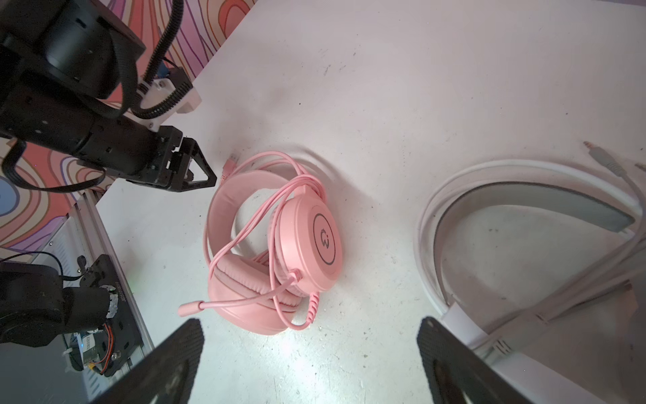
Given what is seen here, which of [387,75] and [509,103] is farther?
[387,75]

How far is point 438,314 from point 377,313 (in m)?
0.062

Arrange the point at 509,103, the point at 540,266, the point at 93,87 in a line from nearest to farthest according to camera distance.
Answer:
the point at 93,87, the point at 540,266, the point at 509,103

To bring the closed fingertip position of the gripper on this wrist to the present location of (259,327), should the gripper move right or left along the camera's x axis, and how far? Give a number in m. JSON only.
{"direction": "left", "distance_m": 0.046}

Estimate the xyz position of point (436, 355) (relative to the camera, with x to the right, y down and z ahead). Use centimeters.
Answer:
(4.7, 5.4, 8.4)

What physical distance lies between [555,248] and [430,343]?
9.00 inches

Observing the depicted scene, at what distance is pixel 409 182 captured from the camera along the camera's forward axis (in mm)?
284

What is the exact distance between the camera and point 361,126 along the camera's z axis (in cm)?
33.5

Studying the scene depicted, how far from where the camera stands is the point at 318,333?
0.876 ft

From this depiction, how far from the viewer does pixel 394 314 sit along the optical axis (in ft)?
0.807

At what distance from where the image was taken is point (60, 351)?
1.331 feet

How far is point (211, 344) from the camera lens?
310 mm

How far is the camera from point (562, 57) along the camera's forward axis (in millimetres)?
268

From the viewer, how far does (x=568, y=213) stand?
0.694ft

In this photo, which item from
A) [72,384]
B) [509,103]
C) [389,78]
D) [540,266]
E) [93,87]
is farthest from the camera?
[72,384]

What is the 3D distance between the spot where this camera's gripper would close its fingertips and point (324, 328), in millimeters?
195

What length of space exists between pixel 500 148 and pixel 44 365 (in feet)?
2.594

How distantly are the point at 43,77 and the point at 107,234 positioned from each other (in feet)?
1.278

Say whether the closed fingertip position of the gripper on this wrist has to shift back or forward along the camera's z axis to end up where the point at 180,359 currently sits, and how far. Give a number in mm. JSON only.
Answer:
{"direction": "back", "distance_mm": 19}

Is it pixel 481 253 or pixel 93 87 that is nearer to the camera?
pixel 93 87

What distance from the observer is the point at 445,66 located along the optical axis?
31.8 cm

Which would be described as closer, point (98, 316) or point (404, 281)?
point (404, 281)

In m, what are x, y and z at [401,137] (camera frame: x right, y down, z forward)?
(0.124, -0.080, 0.307)

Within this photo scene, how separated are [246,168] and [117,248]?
31.0 centimetres

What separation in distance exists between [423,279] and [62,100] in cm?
37.2

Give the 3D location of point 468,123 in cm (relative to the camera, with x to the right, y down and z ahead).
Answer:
(19.8, -9.0, 28.2)

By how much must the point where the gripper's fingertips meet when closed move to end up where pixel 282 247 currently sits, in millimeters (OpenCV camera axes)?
(-24, -10, 114)
